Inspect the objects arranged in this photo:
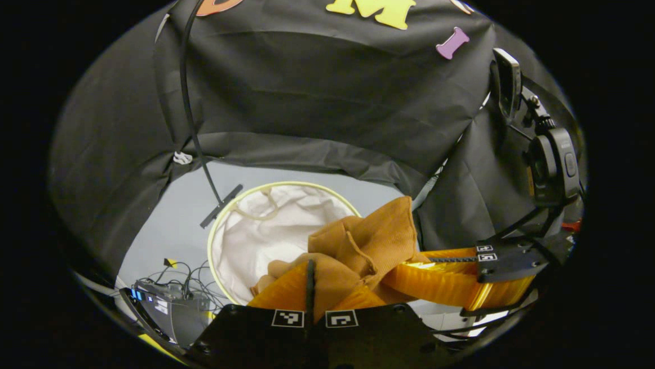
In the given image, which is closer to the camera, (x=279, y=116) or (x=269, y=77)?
(x=269, y=77)

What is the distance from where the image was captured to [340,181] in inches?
48.58

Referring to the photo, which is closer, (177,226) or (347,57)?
(347,57)

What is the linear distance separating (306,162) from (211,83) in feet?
2.33

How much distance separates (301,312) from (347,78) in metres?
0.76

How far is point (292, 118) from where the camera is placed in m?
0.77

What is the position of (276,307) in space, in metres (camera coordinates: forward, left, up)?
(0.076, 0.027, -0.077)

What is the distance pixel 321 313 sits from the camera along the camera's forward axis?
2.85 inches

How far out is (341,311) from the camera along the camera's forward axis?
69mm

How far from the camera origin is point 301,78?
0.59 m

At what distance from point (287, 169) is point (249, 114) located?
49.3 centimetres

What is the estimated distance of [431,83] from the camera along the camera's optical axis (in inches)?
22.49

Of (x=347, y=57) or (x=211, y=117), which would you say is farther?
(x=211, y=117)

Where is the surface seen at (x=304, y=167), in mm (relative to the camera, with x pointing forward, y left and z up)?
(1117, 141, 116)

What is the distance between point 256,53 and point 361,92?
1.494ft

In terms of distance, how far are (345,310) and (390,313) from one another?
0.03m

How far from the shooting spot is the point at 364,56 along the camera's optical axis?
505mm

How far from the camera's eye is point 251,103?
0.68 meters

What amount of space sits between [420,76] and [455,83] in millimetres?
182

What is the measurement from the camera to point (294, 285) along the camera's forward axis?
0.330 ft

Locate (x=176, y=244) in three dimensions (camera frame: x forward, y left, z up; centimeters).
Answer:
(67.7, 81.6, -37.0)
